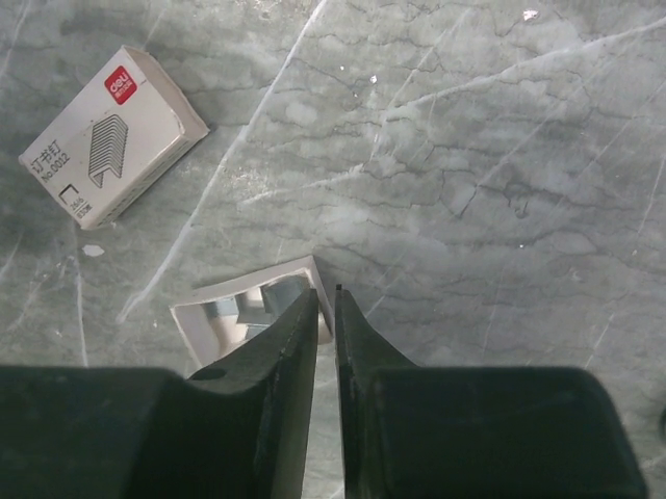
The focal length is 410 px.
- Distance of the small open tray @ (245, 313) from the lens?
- 15.7 centimeters.
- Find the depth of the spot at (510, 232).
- 14.3 centimeters.
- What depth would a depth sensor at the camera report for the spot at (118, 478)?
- 3.0 centimeters.
